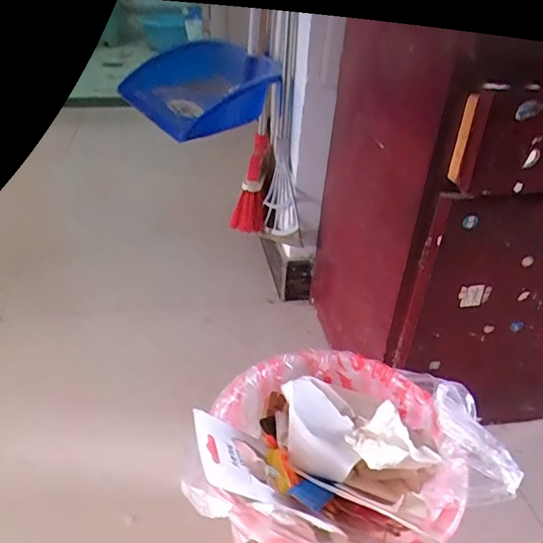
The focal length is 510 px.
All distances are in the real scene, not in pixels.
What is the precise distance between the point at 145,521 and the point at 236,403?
25.4 cm

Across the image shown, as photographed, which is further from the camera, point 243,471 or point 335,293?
point 335,293

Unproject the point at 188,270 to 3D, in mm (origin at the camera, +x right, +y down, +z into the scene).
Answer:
(-176, -2, 1074)

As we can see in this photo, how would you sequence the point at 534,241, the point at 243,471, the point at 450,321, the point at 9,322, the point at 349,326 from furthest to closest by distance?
the point at 9,322 → the point at 349,326 → the point at 450,321 → the point at 534,241 → the point at 243,471

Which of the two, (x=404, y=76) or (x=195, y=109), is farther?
(x=195, y=109)

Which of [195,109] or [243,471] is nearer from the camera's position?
[243,471]

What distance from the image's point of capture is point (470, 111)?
52.7 centimetres

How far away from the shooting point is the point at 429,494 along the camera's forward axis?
0.444 meters

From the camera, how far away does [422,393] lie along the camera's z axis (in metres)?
0.536

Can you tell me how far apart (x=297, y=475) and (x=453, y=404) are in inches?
6.10

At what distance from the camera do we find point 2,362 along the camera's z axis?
0.861 m

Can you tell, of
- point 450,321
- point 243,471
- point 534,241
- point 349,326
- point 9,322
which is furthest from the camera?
point 9,322

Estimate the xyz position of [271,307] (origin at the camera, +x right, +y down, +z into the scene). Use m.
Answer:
(-0.001, 0.075, 1.058)

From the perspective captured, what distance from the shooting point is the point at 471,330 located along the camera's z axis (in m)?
0.663

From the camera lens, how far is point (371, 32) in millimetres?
706

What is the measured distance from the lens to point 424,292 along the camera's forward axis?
0.636m

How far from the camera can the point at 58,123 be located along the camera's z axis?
223.5 cm

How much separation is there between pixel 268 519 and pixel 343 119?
0.645m

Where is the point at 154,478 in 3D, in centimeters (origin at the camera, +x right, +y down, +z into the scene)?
(-15.9, 28.1, 68.6)

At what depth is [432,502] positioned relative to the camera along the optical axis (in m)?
0.437

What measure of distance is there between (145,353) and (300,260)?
35.1 cm

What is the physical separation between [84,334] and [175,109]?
452mm

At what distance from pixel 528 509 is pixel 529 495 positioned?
0.020 m
